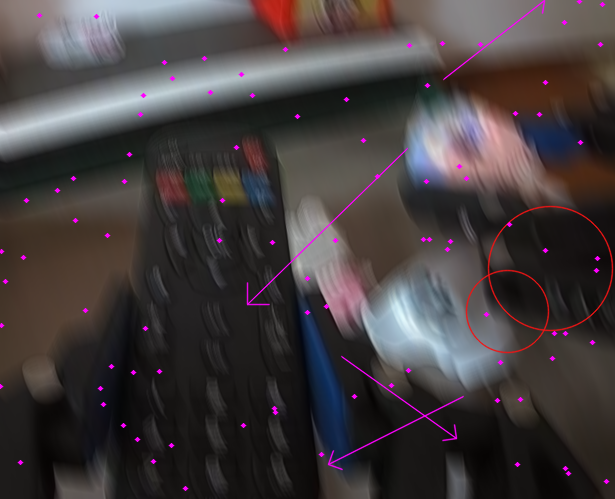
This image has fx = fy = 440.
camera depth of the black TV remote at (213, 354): 101 millimetres.
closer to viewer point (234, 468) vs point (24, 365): Point (234, 468).
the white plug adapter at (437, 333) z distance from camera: 174 millimetres.
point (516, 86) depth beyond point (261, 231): 1679 millimetres.
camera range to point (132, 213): 203 millimetres.
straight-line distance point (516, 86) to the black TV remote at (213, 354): 2116 millimetres.
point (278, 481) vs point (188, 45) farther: Point (188, 45).
